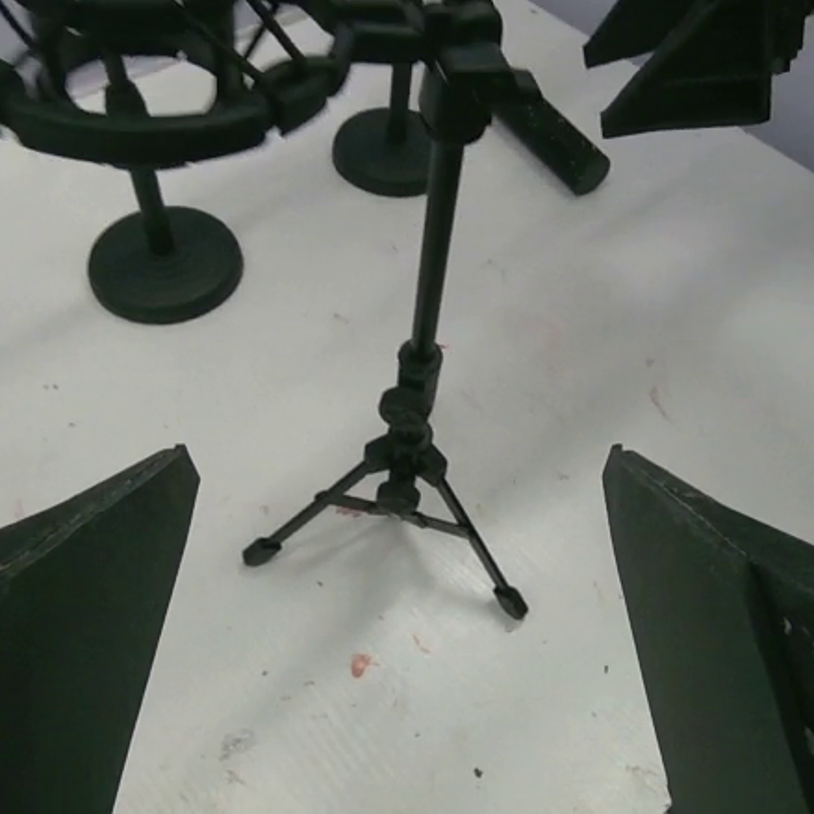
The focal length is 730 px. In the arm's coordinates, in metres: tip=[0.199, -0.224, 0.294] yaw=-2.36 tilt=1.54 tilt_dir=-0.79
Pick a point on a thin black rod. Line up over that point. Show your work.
Thin black rod: at (447, 156)
Spot straight below the gripper: (367, 751)
Error right in the picture ≈ 0.012 m
Error up in the picture ≈ 0.116 m
Picture right, in the arm's axes = (cos(yaw), sin(yaw)) = (cos(-2.36), sin(-2.36)) = (-0.710, -0.704)
Picture up, in the arm's axes = (-sin(yaw), cos(yaw)) = (0.704, -0.710)
Move = error right × picture right + error up × picture up = 0.012 × (-0.710, -0.704) + 0.116 × (0.704, -0.710) = (0.073, -0.091) m
Target = tip + move = (0.199, -0.224) + (0.073, -0.091) = (0.272, -0.315) m
Length of the move = √(0.073² + (-0.091)²) = 0.117 m
Lined up before moving (within 0.02 m)? 0.117 ≥ 0.02, so no
